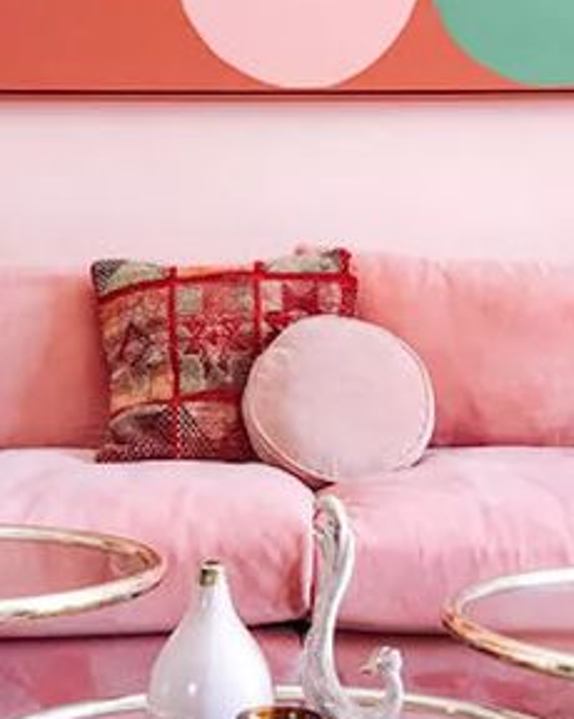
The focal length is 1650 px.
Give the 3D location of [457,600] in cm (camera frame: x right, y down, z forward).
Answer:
(18, 25, 174)

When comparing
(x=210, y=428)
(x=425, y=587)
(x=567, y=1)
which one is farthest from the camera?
(x=567, y=1)

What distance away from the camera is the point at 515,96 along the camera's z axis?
3.33 meters

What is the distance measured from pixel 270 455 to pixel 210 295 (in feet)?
1.10

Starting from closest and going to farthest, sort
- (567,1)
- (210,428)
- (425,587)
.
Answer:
1. (425,587)
2. (210,428)
3. (567,1)

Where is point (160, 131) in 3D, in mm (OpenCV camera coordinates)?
(-255, -461, 3343)

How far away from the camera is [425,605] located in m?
2.29

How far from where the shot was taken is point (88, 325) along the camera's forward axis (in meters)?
2.99

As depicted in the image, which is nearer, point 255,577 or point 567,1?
point 255,577

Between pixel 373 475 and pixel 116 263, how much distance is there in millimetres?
658

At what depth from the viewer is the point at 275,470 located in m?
2.64

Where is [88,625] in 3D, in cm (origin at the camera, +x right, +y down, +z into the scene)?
(-28, 37, 230)

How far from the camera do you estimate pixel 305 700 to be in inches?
60.5

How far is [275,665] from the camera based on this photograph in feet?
7.57

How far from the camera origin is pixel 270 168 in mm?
3350

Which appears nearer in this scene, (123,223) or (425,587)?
(425,587)

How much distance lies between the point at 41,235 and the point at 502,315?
0.99 meters

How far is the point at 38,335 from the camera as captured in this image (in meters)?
2.98

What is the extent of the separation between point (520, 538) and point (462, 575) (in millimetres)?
102

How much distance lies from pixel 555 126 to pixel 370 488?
44.6 inches

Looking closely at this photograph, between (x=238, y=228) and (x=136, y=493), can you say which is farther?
(x=238, y=228)

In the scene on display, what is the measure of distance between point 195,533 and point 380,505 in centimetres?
29

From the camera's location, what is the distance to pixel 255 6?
3.29 meters
